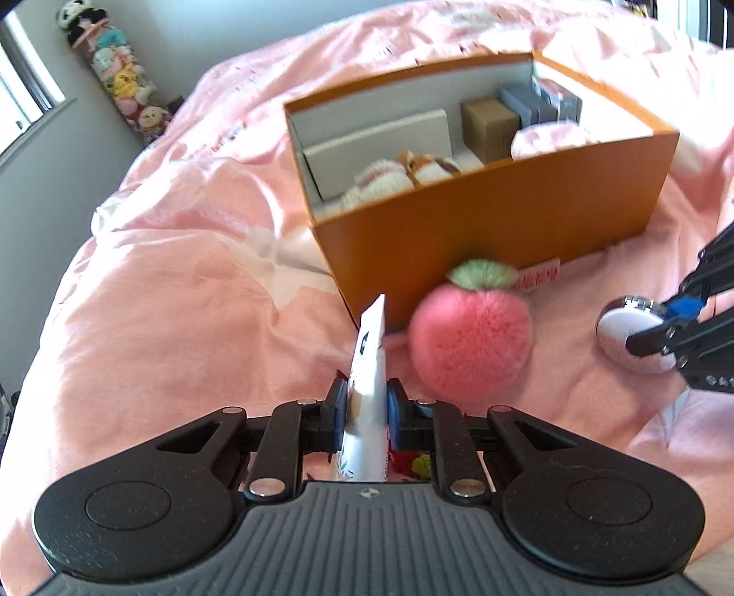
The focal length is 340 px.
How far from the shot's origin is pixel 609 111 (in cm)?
22.3

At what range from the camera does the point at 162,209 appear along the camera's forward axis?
0.993 ft

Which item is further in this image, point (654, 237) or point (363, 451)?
point (654, 237)

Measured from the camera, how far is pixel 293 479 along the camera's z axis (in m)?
0.063

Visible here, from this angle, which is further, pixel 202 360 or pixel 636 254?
pixel 636 254

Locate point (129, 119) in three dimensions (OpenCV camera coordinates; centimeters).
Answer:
(-144.7, -113.1, 146.2)

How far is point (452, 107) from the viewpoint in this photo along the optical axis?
0.326m

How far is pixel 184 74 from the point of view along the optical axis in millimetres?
1513

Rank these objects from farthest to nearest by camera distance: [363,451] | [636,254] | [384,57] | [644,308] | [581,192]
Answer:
[384,57] > [636,254] > [581,192] > [644,308] > [363,451]

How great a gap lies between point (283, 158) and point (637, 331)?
0.394 metres

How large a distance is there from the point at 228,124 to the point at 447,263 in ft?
1.792

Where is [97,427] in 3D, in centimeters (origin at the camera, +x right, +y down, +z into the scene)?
(-13.6, 6.1, 12.3)

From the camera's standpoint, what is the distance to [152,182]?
334 mm

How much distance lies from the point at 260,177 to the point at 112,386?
0.876 feet

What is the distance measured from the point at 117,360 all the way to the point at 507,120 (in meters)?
0.383

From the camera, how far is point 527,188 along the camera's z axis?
0.571 feet

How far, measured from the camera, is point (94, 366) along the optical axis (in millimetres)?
143

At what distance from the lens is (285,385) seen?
0.229 metres

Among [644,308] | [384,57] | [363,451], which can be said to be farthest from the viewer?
[384,57]

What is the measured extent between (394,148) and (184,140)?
20.04 inches

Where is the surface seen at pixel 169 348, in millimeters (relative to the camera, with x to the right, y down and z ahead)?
(-120, 25, 181)

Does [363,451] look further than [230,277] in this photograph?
No

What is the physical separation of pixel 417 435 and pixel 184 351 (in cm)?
15.7
